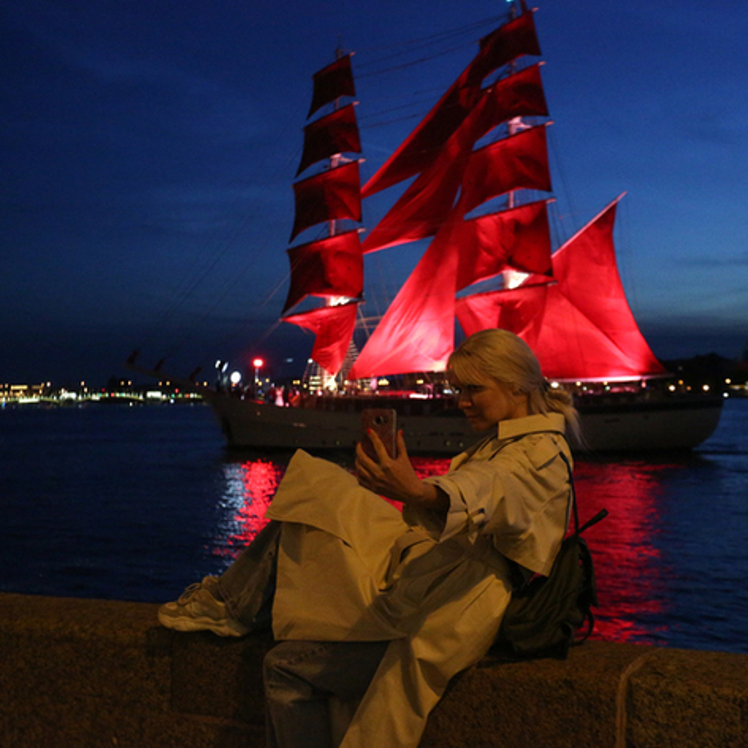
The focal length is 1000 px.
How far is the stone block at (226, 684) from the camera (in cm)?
272.3
